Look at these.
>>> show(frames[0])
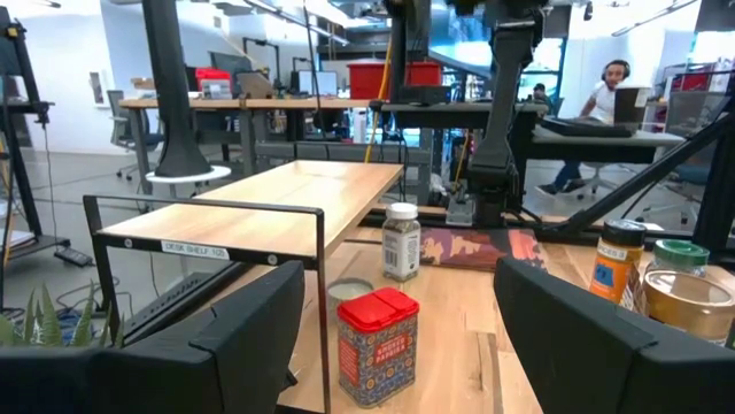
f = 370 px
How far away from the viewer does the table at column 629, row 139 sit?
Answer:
93.4cm, roughly.
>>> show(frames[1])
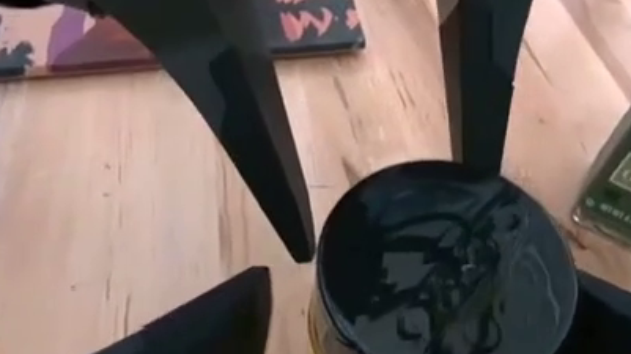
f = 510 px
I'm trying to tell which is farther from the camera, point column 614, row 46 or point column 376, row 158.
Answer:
Point column 614, row 46 is the farther one.
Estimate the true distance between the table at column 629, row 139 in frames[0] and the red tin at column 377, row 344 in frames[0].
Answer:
approx 95.3cm
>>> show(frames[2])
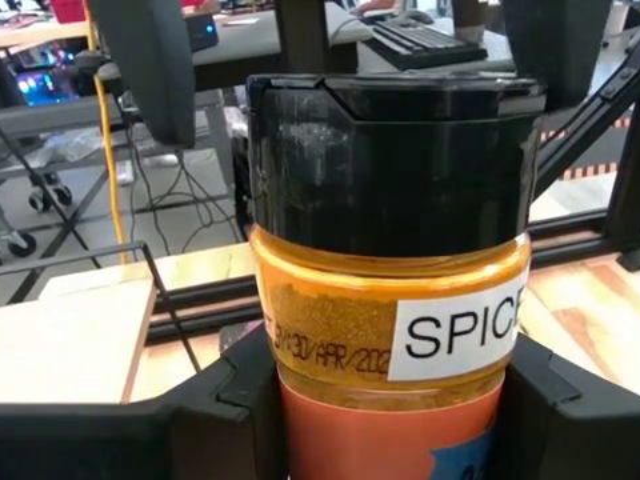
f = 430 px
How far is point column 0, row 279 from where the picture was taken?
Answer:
212.2cm from the camera.
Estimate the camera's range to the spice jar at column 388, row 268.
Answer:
It's roughly 5.3cm from the lens.
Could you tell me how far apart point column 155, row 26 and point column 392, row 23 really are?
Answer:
About 108.9cm apart.
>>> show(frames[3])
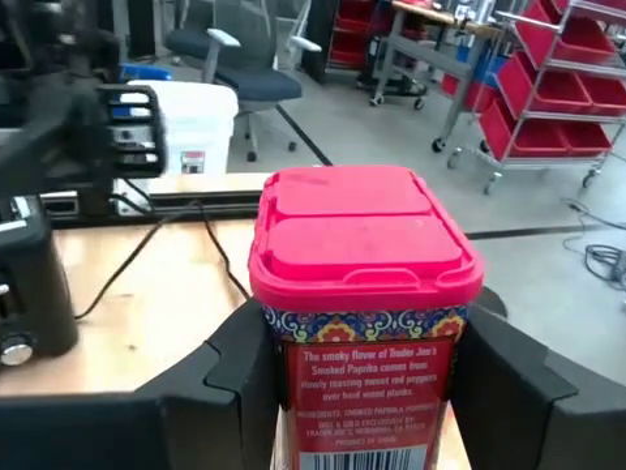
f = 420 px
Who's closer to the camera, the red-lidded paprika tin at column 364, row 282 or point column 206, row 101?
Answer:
Looks like the red-lidded paprika tin at column 364, row 282.
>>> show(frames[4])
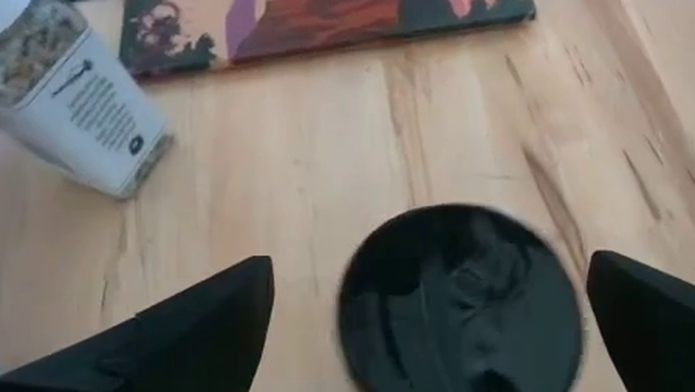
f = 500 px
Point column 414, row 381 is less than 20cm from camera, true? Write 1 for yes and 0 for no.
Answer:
1
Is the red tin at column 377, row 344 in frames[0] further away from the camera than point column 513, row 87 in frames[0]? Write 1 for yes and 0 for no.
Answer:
0
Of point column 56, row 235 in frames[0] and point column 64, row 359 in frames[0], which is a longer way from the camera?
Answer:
Point column 56, row 235 in frames[0] is more distant.
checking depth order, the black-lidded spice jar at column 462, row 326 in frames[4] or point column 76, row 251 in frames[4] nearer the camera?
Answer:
The black-lidded spice jar at column 462, row 326 in frames[4], I think.
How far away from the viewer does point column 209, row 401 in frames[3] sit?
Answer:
That's 5.4cm.
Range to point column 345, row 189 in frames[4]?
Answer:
Point column 345, row 189 in frames[4] sits about 22.7cm away.
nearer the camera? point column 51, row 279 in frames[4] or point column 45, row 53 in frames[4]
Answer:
Point column 45, row 53 in frames[4] is nearer the lens.
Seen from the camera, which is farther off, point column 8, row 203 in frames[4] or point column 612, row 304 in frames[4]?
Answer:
Point column 8, row 203 in frames[4] lies farther out.
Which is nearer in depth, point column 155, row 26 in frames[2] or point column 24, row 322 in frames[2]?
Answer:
Point column 155, row 26 in frames[2] sits closer.
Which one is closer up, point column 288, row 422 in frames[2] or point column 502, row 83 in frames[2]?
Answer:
Should be point column 502, row 83 in frames[2].
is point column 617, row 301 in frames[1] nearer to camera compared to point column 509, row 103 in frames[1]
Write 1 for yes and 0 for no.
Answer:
1
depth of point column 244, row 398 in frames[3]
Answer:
Roughly 6.2cm.
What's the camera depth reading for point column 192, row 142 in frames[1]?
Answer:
It's 24.3cm away.
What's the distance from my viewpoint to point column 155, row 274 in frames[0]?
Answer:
I'd estimate 218.8cm.
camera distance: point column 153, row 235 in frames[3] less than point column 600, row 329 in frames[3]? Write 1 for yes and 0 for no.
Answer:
1
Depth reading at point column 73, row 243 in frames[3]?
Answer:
Maybe 65.9cm.
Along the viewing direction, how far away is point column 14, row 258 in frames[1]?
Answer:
Approximately 20.6cm.
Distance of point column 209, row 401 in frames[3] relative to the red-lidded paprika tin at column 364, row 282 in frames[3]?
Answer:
Just about 3.4cm.
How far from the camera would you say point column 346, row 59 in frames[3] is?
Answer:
That's 458.8cm.
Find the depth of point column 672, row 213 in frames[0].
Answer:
Roughly 340.8cm from the viewpoint.
